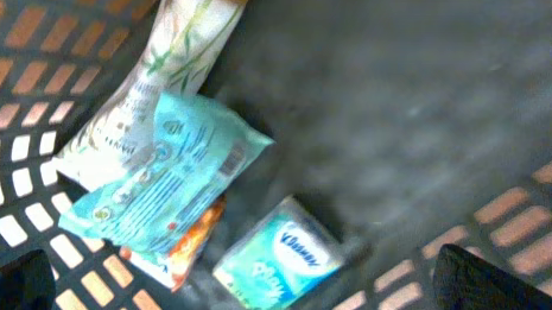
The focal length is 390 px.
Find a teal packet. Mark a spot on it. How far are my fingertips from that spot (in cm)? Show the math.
Where the fingertips would meet: at (243, 269), depth ~ 9.5 cm
Teal packet: at (141, 210), depth ~ 26.5 cm
Ahead = object depth - fingertip depth = 26.5 - 9.5 = 17.0 cm
Right of the fingertips ~ -7.1 cm
Down from the fingertips ~ 2.0 cm
Distance = sqrt(ahead**2 + right**2 + down**2) = sqrt(17.0**2 + (-7.1)**2 + 2.0**2) = 18.5 cm
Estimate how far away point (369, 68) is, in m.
0.255
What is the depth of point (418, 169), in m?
0.249
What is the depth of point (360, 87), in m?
0.260
